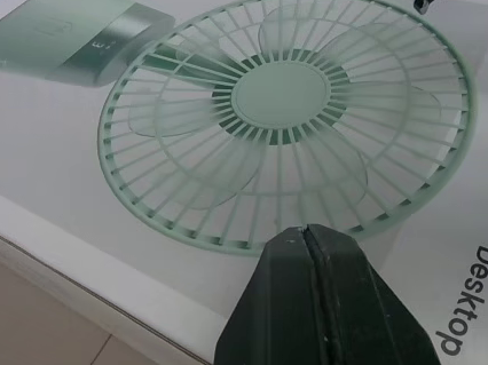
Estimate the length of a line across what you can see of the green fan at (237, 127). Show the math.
True span ≈ 10.8 cm
Edges: (98, 148), (472, 93)
Apparent span = √((472 − 98)² + (148 − 93)²) = 378 px
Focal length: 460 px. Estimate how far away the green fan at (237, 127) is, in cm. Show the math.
Depth = focal length × true span ÷ apparent span = 460 × 10.8 ÷ 378 = 13.1 cm
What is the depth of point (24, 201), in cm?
12.3
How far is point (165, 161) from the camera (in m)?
0.126
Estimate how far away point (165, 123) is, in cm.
13.4
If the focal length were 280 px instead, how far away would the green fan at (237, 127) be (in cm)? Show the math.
Depth = focal length × true span ÷ apparent span = 280 × 10.8 ÷ 378 = 8.0 cm
